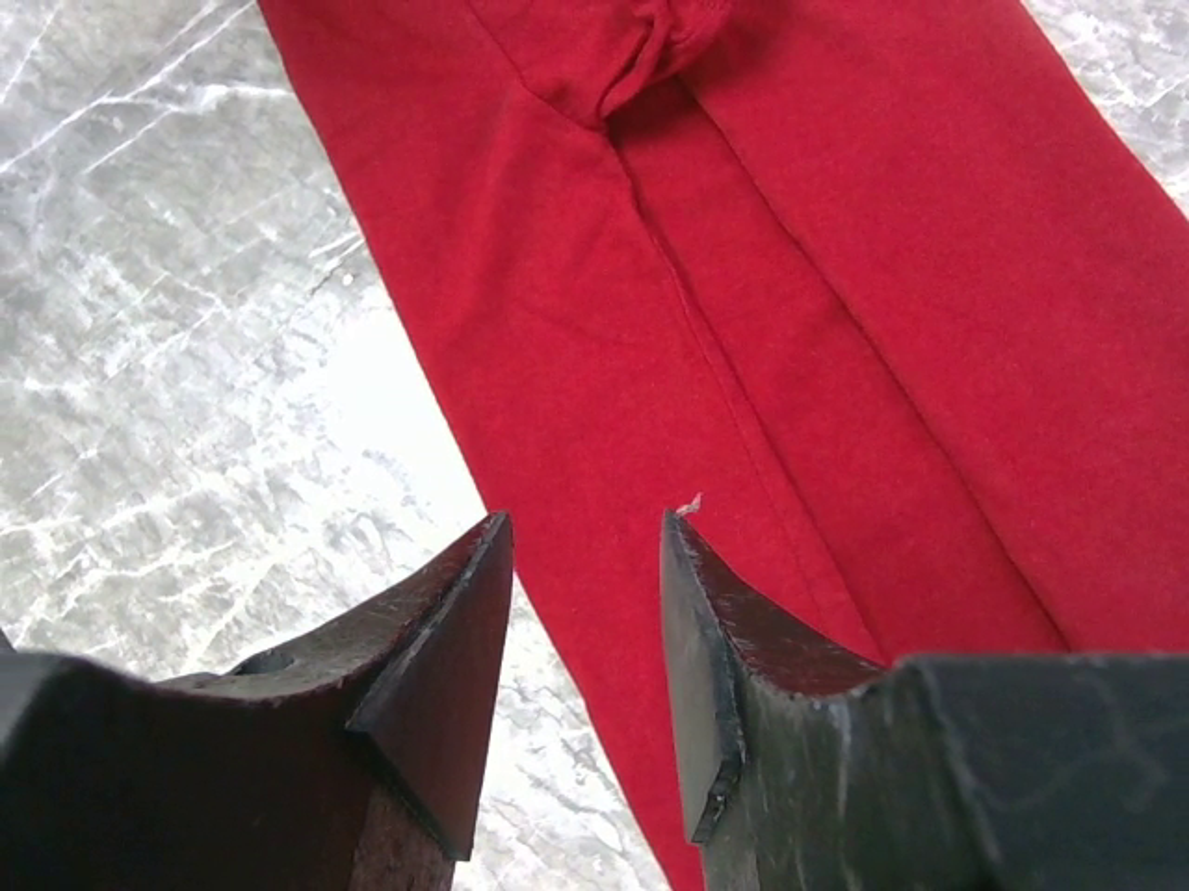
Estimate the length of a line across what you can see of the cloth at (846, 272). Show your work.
Actual span ~ 25.8 cm
Endpoints: (462, 451), (1121, 145)
Span in pixels = sqrt((1121 - 462)**2 + (451 - 145)**2) = 727 px
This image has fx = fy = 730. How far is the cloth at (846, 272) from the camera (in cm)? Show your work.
Distance from the camera = focal length * actual span / span in pixels = 730 * 25.8 / 727 = 25.9 cm
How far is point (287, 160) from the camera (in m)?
0.33
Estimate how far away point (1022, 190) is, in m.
0.25
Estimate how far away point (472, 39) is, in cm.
30.2
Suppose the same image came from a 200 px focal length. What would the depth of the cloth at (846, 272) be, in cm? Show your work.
Distance from the camera = focal length * actual span / span in pixels = 200 * 25.8 / 727 = 7.1 cm
